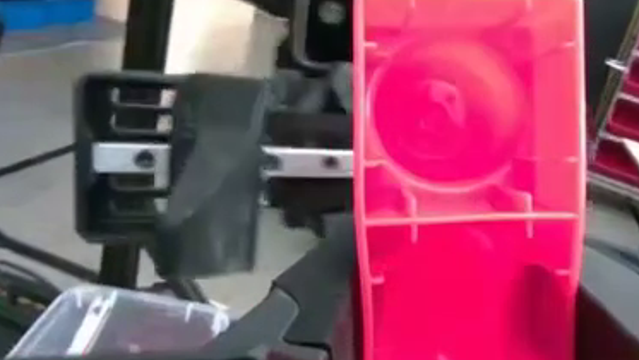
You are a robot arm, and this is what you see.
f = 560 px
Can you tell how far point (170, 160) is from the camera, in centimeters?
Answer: 18.4
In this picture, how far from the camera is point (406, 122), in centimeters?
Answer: 8.3
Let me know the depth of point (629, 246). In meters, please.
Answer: 3.326
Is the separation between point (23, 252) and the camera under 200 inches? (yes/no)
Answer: Yes.
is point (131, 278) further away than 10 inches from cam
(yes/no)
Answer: Yes.
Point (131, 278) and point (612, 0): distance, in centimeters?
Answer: 451.9
